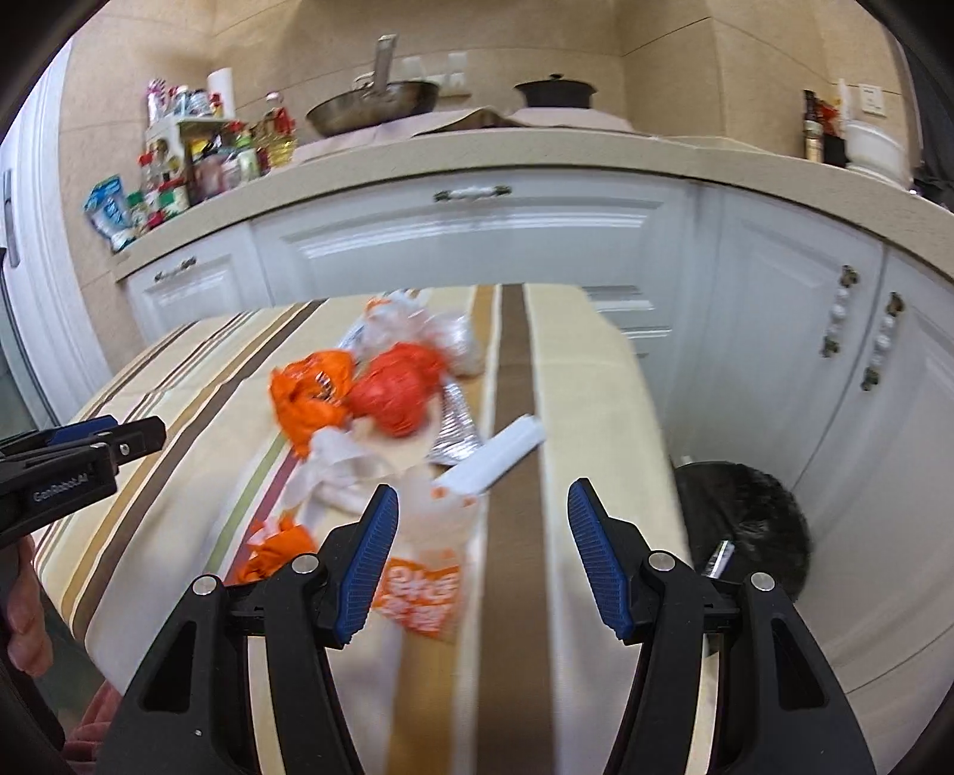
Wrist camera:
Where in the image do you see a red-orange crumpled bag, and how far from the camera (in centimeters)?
(393, 388), 21.3 cm
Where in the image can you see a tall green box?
This image doesn't seem to have a tall green box in it.
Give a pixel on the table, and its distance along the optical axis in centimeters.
(596, 417), 23.2 cm
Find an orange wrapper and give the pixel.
(307, 393)
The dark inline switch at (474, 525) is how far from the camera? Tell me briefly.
This photo doesn't show any dark inline switch.
